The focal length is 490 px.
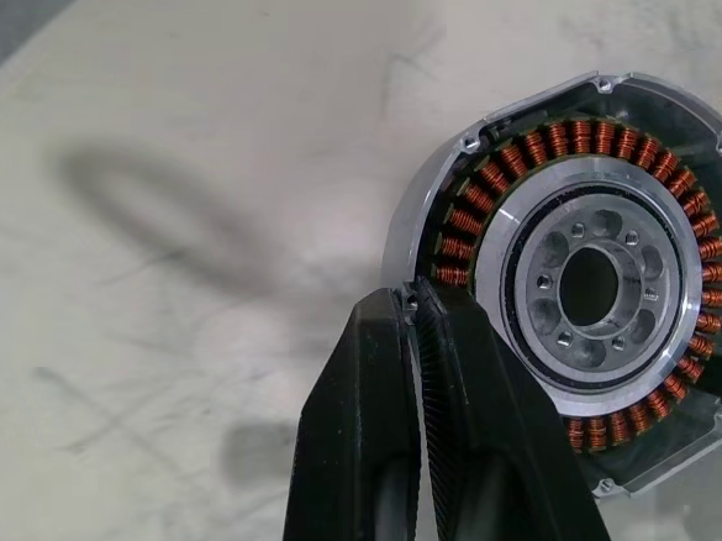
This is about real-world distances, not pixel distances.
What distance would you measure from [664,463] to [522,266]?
0.215 feet

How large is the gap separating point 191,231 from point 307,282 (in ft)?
0.101

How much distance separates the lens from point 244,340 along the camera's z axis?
0.399 feet

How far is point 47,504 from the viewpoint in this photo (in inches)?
4.37

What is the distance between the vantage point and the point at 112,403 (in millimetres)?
114

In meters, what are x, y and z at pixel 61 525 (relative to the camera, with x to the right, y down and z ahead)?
(-0.069, 0.059, 0.112)

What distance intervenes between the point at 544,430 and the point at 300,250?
0.078 m

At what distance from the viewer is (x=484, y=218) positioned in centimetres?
11.0

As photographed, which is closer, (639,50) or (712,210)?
(712,210)

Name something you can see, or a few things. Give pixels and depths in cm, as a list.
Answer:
- motor housing [586,287]: 11.7 cm

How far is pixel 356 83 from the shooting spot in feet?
0.421

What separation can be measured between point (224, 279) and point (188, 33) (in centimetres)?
6.0

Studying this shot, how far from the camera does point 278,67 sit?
123 millimetres

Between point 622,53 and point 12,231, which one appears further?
point 622,53

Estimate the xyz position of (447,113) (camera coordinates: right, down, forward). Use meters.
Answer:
(0.024, -0.043, 0.133)

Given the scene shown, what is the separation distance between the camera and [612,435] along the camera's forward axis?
0.116 m

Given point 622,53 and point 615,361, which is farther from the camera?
point 622,53

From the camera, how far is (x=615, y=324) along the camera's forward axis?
11.9 centimetres
